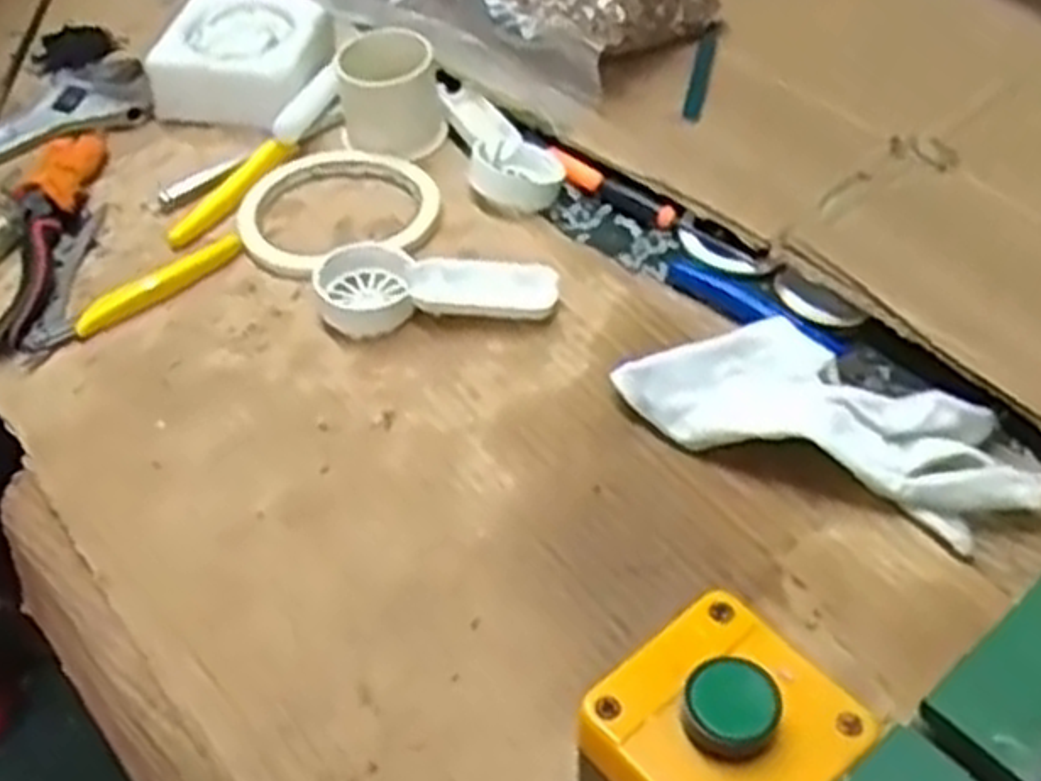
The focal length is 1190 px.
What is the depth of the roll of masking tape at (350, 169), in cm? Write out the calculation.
Edge pixels: (239, 235), (436, 183)
True span: about 10.6 cm
Span in pixels = sqrt((436 - 239)^2 + (235 - 183)^2) = 204 px
Depth = focal length * true span / span in pixels = 1190 * 10.6 / 204 = 61.8 cm
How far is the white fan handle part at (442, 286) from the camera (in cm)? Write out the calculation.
Edge pixels: (315, 297), (555, 272)
True span: about 11.5 cm
Span in pixels = sqrt((555 - 315)^2 + (297 - 272)^2) = 241 px
Depth = focal length * true span / span in pixels = 1190 * 11.5 / 241 = 56.8 cm
